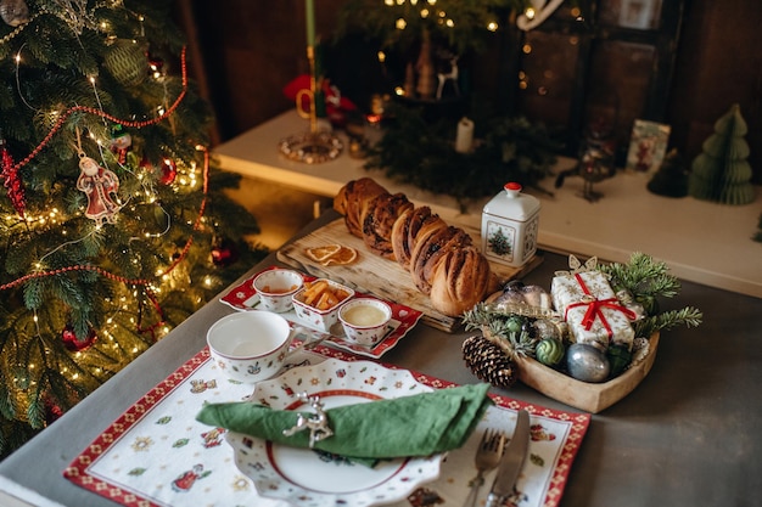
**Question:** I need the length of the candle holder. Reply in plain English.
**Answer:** I'd say 0.8 ft.

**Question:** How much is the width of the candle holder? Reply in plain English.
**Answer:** I'd put it at 0.4 ft.

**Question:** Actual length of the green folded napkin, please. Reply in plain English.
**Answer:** close to 1.0 ft

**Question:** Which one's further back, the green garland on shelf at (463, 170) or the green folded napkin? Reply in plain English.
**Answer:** The more distant is the green garland on shelf.

